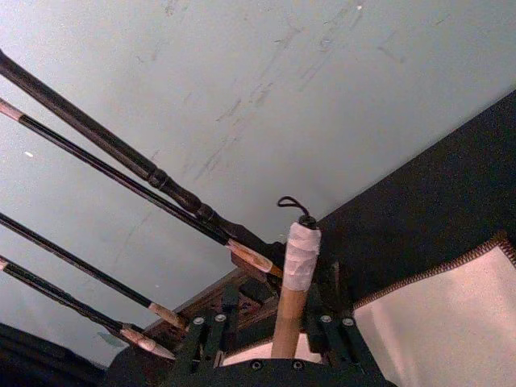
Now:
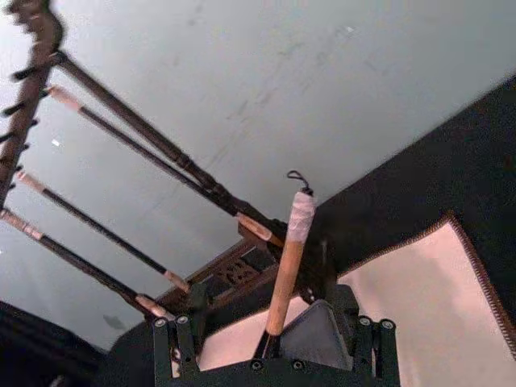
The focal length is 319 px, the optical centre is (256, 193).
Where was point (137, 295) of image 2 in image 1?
[122, 327]
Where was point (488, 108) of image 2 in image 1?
out of view
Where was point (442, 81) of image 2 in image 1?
[473, 66]
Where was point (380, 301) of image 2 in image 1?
[410, 345]
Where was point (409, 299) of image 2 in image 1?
[451, 348]
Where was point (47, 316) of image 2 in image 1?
[41, 333]
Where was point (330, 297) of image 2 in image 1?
[347, 336]
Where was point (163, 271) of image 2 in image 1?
[147, 303]
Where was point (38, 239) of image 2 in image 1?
[2, 269]
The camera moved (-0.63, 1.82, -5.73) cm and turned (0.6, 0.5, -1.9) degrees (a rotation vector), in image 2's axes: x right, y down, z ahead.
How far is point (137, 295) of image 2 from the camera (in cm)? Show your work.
In image 1: (122, 327)
Lens distortion: small
Without the rotation = (122, 327) rotated by (-0.6, -0.5, 1.9) degrees = (114, 327)
Disparity in y = 327 - 295 = 32 px
Pixels from centre = 327 - 193 = 134 px
Depth = (focal length * move down - pixels from centre * move ahead) / disparity = (319 * 1.82 - 134 * (-5.73)) / 32 = (580.58 - (-767.82)) / 32 = 1348.4 / 32 = 42.1 cm
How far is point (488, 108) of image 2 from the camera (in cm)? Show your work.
In image 1: out of view, so can't triangulate
Estimated depth: about 32.0 cm
